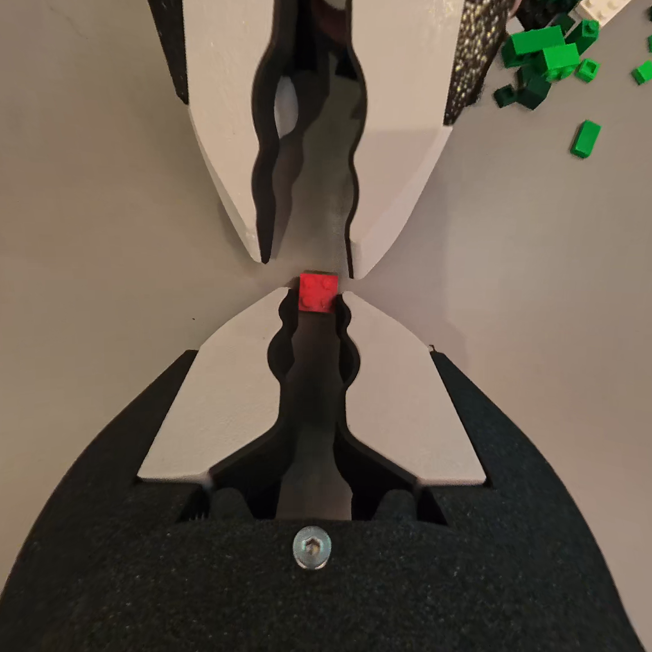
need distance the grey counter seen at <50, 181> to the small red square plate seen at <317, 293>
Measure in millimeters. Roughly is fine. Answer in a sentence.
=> That's roughly 126 millimetres.
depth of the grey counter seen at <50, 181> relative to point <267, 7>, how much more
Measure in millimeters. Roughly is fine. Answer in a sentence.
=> The gap is 55 millimetres.
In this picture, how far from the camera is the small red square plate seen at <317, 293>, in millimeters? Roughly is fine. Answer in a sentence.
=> The small red square plate seen at <317, 293> sits about 137 millimetres away.
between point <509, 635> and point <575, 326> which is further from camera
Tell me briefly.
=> Looks like point <575, 326>.
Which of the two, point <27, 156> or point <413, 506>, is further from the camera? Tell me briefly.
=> Point <27, 156>.
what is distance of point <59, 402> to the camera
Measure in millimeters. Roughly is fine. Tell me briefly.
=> About 135 millimetres from the camera.
